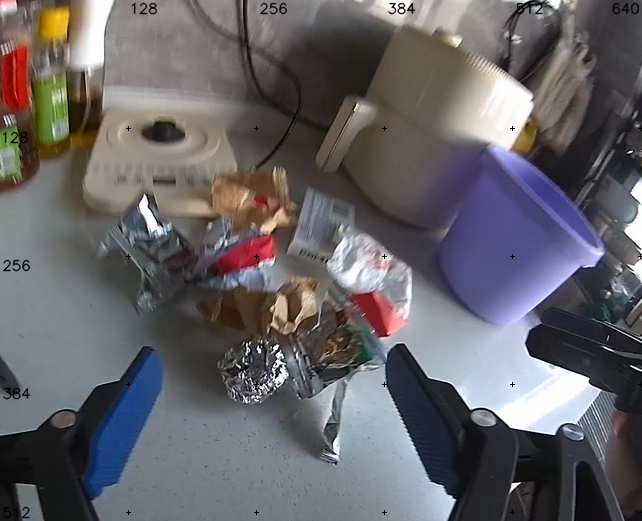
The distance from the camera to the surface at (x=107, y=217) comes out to 0.29 meters.
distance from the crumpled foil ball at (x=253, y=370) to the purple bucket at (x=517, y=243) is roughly 0.28 meters
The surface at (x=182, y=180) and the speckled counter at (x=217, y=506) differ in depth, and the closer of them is the speckled counter at (x=217, y=506).
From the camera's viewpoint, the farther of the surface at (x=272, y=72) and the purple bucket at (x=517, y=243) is the surface at (x=272, y=72).
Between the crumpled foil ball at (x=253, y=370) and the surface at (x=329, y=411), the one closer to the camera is the crumpled foil ball at (x=253, y=370).
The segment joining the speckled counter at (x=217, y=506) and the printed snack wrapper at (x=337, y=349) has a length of 0.13 meters.
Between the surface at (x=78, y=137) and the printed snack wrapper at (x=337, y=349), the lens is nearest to the printed snack wrapper at (x=337, y=349).
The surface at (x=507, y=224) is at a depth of 0.32 meters.
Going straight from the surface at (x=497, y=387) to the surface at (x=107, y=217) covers 0.44 meters.
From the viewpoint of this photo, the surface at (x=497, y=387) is 0.32 meters away.
